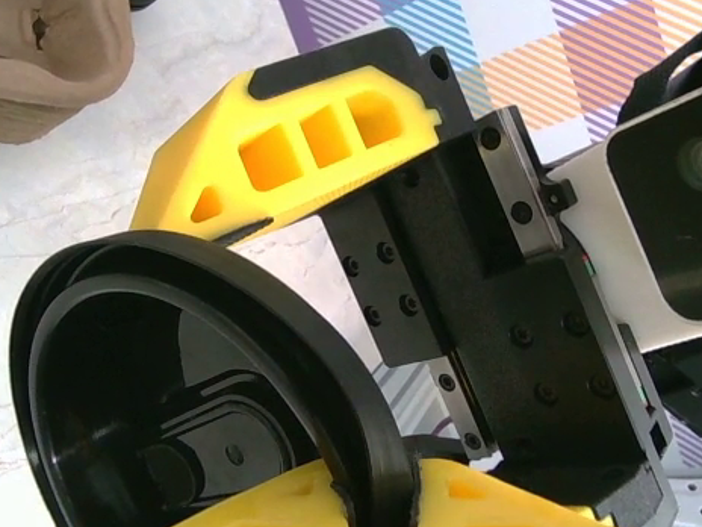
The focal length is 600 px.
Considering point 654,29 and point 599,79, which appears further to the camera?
point 599,79

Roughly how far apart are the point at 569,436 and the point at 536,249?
49 mm

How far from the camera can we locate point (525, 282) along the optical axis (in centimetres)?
14.1

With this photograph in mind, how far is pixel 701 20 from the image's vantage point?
0.536m

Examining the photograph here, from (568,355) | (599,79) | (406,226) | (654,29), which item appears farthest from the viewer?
(599,79)

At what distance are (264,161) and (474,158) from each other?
0.205 feet

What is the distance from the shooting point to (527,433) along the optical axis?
6.16 inches

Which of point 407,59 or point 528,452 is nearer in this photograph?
point 407,59

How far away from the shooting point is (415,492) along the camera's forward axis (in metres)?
0.075

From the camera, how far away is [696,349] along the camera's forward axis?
20.2 cm

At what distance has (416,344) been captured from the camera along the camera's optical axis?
16.8 cm

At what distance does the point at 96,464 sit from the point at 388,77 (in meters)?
0.105

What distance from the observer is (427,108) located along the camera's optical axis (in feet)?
0.408

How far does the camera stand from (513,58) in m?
0.624

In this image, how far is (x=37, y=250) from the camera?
0.364 meters

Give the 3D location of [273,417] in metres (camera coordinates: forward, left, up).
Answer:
(0.109, 0.014, -0.028)

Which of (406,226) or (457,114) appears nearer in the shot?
(457,114)

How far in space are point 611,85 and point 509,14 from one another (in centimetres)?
13.0

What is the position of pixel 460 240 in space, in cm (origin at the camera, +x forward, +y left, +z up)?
(15.1, -2.8, 0.6)

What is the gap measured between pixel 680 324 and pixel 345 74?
0.095 meters

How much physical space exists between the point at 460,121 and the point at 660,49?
1.775 feet

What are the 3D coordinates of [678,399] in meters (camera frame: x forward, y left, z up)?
(0.218, -0.124, -0.051)

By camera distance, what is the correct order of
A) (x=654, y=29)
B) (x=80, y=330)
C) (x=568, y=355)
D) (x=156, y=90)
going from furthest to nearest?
1. (x=654, y=29)
2. (x=156, y=90)
3. (x=568, y=355)
4. (x=80, y=330)
